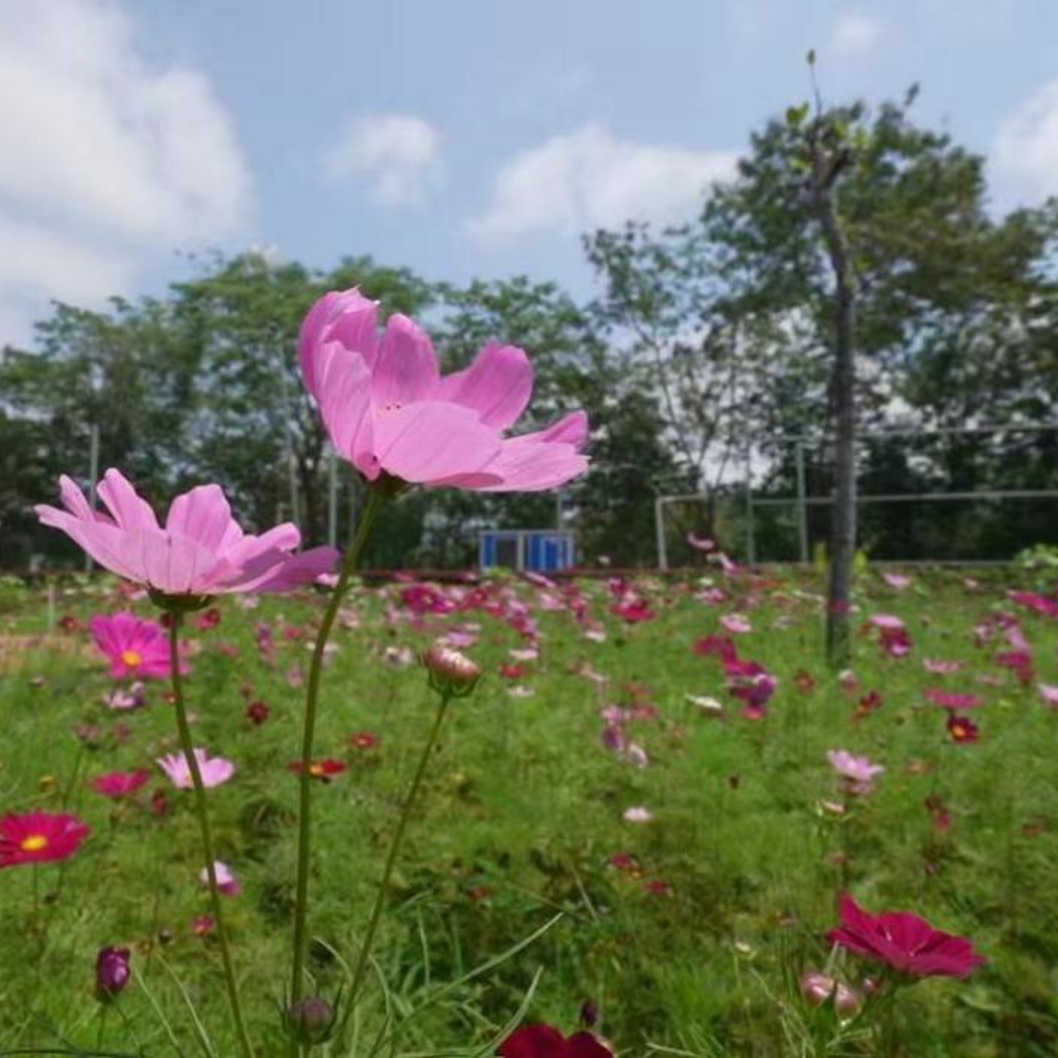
Figure out the length of the dark red cosmos flower seen at (904, 941).
6.1 centimeters
What distance is the dark red cosmos flower seen at (904, 941) from the camera at?
48.3 centimeters
